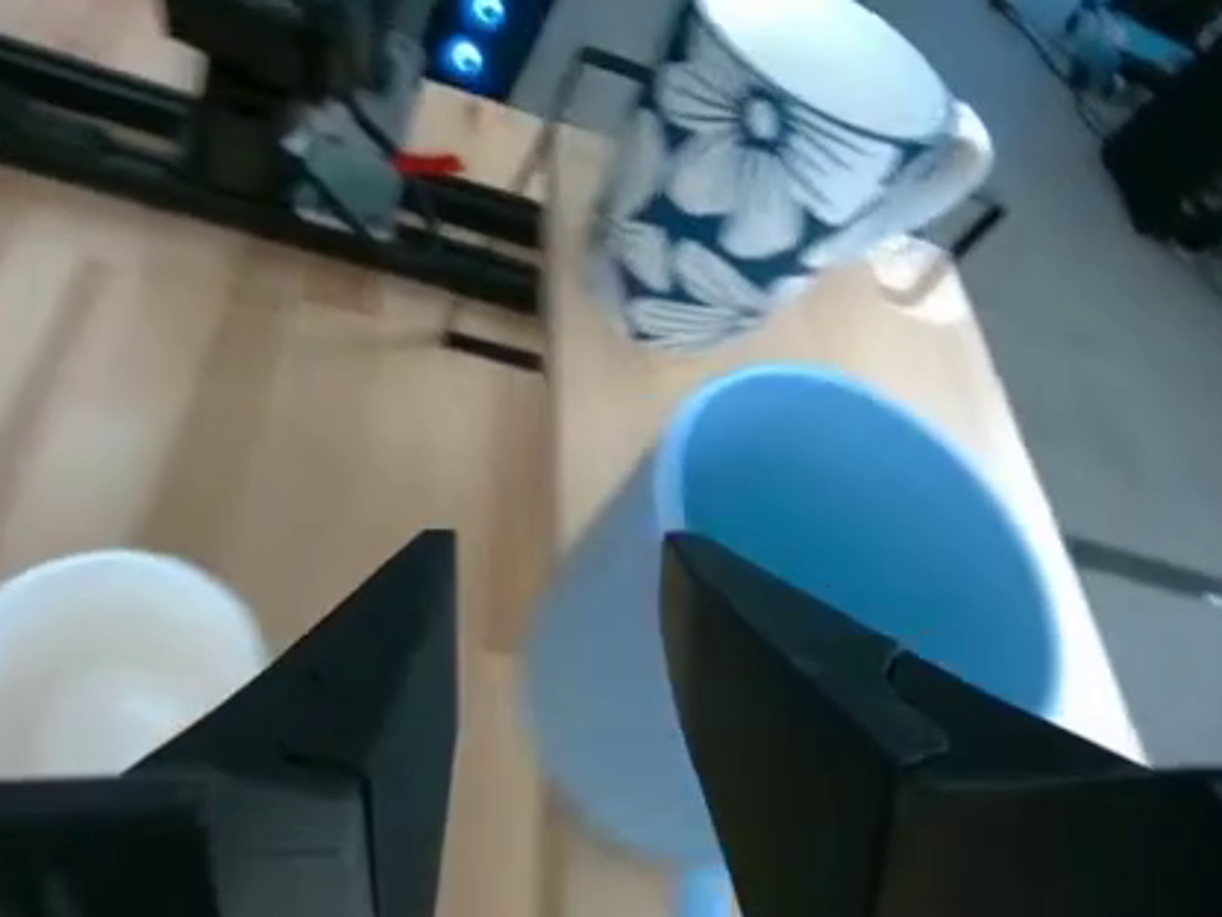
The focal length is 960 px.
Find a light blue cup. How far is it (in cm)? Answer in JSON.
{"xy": [800, 471], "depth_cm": 19.4}
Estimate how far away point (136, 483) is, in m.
0.395
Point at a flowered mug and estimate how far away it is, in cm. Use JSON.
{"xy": [806, 145], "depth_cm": 24.9}
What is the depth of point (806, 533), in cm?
19.9
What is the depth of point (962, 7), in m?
3.677
